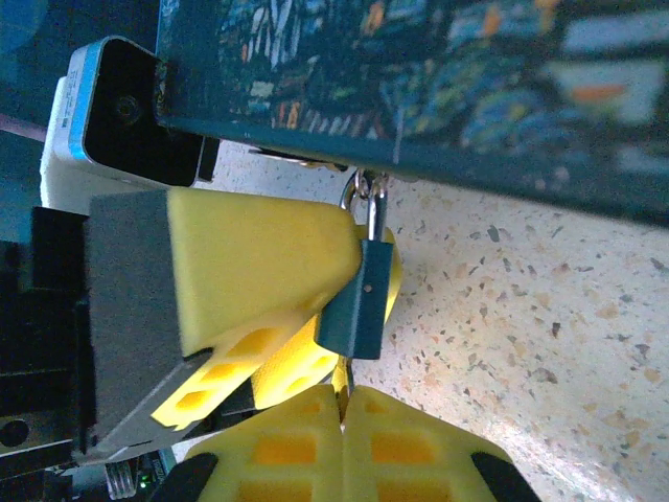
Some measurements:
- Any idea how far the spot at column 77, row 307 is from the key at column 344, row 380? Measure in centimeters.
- ~7.5 centimeters
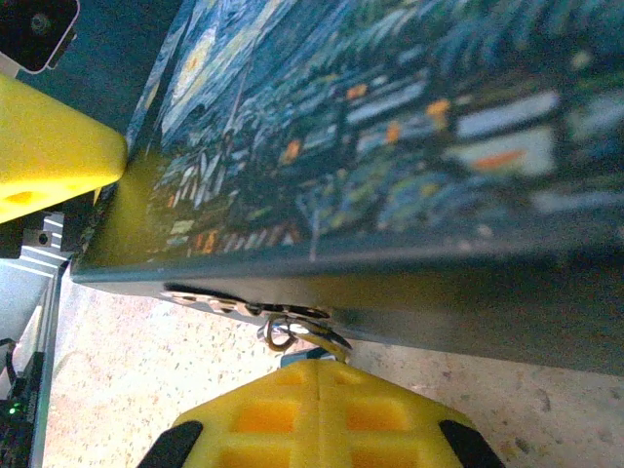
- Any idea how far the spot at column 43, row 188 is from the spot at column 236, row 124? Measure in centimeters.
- ~7.9 centimeters
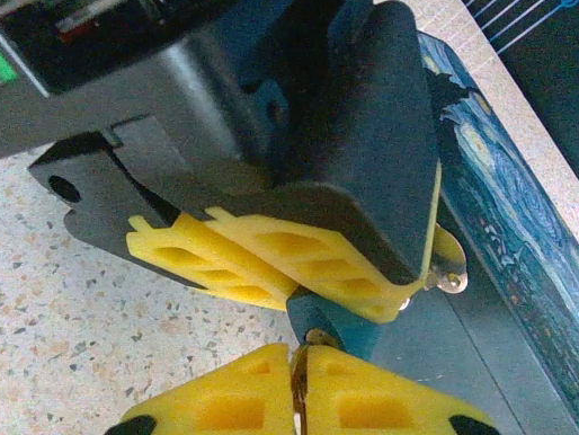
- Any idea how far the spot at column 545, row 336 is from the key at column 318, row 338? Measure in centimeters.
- ~8.0 centimeters
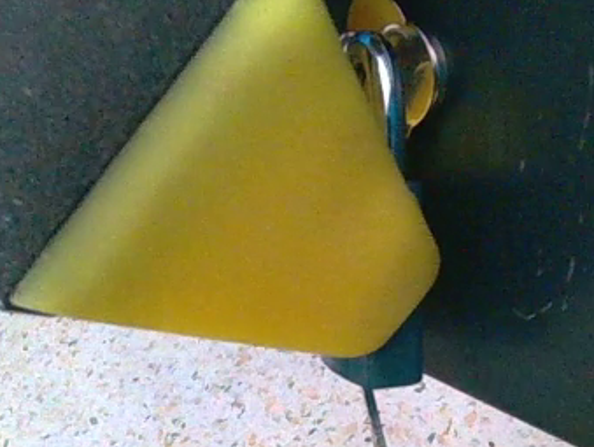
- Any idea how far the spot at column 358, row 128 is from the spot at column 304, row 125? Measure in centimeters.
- ~0.6 centimeters
